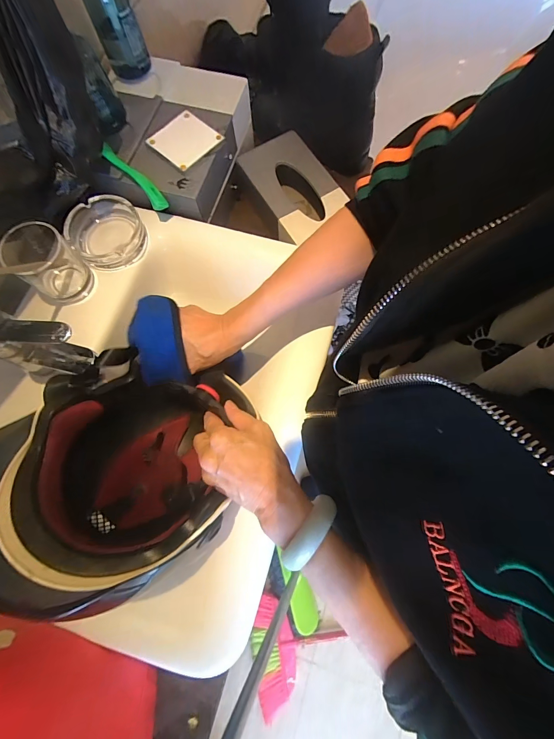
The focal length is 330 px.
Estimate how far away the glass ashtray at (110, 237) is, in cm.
47.8
